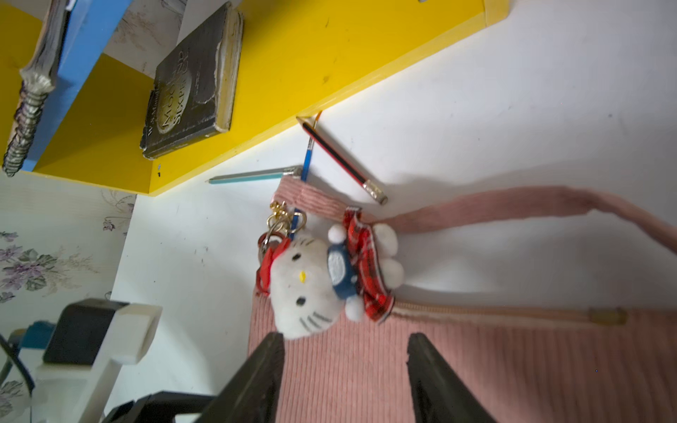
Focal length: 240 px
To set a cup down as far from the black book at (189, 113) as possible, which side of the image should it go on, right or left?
right
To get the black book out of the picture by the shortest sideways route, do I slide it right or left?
left
